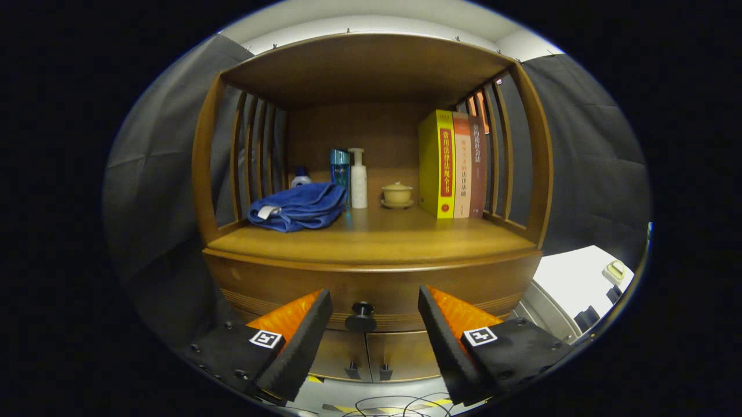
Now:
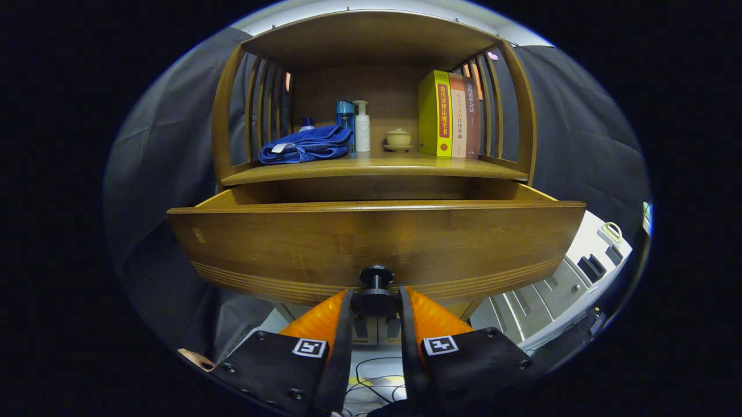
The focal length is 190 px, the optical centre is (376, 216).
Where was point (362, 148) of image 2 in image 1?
[358, 205]
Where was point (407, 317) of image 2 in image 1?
on the gripper
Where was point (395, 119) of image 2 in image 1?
[394, 168]
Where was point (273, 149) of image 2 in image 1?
[259, 213]
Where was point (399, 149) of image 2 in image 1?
[397, 207]
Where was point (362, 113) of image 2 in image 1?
[357, 164]
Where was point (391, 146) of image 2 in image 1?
[389, 204]
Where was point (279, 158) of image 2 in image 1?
[266, 222]
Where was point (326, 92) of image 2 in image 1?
[320, 134]
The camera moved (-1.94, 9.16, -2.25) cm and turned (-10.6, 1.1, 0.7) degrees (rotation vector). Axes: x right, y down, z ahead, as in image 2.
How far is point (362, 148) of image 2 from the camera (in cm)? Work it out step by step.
Same point in image 1: (358, 205)
Lens distortion: too large to triangulate
Depth by eye ≈ 51.0 cm
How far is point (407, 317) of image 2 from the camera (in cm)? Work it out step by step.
Same point in image 1: it moves with the camera, so can't triangulate
Depth by eye ≈ 9.3 cm
